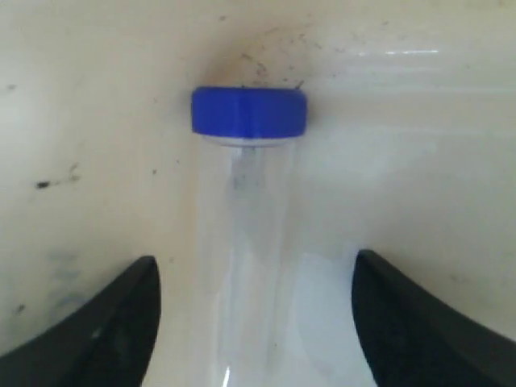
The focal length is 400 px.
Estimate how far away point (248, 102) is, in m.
0.10
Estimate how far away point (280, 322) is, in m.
0.14
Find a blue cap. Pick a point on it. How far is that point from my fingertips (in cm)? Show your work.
Where the fingertips would meet: pixel (255, 282), depth ≈ 12.0 cm
Blue cap: pixel (248, 111), depth ≈ 9.6 cm
Forward = object depth - fingertip depth = 9.6 - 12.0 = -2.4 cm
Right of the fingertips ≈ -0.1 cm
Down from the fingertips ≈ -4.8 cm
Distance = sqrt(forward^2 + right^2 + down^2) = sqrt((-2.4)^2 + (-0.1)^2 + (-4.8)^2) = 5.4 cm
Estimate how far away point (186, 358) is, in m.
0.15
